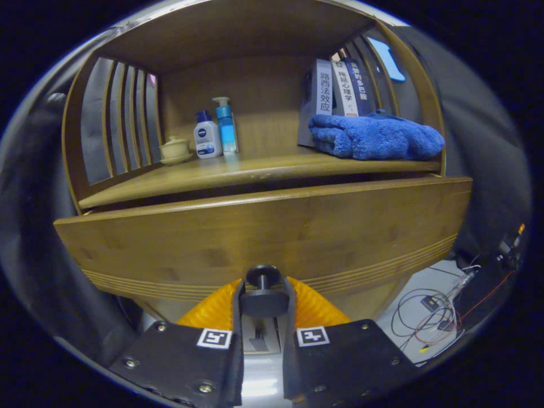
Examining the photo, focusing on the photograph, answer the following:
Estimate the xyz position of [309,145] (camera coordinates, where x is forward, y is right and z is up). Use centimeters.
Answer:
(38.2, 8.3, 14.7)

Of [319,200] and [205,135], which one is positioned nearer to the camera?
[319,200]

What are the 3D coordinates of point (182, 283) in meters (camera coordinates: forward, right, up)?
(0.145, -0.084, -0.085)

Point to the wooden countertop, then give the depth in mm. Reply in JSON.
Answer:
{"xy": [250, 173], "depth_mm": 169}

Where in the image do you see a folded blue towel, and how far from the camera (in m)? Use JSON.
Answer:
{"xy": [374, 137], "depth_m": 0.166}

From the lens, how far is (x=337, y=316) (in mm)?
79

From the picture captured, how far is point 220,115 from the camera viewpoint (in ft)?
1.249

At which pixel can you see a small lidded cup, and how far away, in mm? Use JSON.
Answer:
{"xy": [175, 149], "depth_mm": 381}

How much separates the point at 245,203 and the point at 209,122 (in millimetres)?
360

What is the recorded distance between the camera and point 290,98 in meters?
0.447

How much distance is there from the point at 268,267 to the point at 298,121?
1.551 feet

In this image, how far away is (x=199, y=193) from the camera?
17.2 centimetres

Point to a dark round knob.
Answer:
(262, 294)

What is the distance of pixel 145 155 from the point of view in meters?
0.363

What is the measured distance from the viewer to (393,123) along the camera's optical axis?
164 mm

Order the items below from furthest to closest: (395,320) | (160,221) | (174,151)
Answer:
(395,320)
(174,151)
(160,221)

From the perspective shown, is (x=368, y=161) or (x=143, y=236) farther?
(x=368, y=161)

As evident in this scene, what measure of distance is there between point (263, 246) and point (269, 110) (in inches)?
18.15

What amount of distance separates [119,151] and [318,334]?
42.7 cm

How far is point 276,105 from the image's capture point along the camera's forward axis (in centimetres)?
45.1

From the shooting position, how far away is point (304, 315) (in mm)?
84
